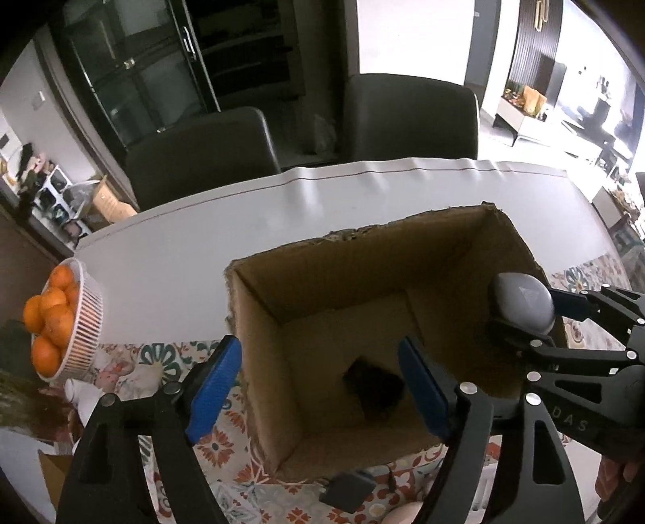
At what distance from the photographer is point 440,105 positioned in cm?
47.3

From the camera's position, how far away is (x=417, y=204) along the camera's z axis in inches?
14.81

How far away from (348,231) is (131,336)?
377 millimetres

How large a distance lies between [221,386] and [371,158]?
0.632 metres

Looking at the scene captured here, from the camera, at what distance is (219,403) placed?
8.4cm

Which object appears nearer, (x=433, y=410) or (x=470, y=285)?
(x=433, y=410)

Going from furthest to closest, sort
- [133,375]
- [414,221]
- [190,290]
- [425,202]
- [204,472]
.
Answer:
1. [425,202]
2. [190,290]
3. [133,375]
4. [204,472]
5. [414,221]

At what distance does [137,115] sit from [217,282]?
1392mm

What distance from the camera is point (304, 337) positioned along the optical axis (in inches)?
11.06

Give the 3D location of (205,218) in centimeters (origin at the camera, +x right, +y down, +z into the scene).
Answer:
(-20.6, -10.0, 40.5)

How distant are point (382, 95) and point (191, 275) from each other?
0.571 metres

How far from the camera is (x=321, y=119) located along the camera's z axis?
4.243 feet

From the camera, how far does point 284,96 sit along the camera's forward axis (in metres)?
2.093

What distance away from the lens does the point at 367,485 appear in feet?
0.604

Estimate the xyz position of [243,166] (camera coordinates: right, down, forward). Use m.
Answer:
(-0.153, -0.216, 0.449)

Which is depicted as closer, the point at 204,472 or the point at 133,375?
the point at 204,472

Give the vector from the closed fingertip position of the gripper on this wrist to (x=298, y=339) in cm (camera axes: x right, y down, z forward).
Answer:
(-2.5, 4.1, 15.0)

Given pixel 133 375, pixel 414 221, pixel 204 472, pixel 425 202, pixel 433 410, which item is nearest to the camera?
pixel 433 410

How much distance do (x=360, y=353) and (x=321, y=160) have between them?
1466mm

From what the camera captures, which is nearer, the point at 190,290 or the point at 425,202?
the point at 190,290

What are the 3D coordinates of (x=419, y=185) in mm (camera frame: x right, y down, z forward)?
(177, -157, 396)

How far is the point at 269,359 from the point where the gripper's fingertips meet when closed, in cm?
8.5

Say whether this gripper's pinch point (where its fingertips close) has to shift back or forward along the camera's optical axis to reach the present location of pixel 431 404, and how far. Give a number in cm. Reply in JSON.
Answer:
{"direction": "back", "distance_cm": 5.7}

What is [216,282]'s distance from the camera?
0.340 metres

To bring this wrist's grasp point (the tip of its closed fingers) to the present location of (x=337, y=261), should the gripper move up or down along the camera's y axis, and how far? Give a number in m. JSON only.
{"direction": "up", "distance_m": 0.045}

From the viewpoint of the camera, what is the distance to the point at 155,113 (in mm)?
937

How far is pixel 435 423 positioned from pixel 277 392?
14.4 centimetres
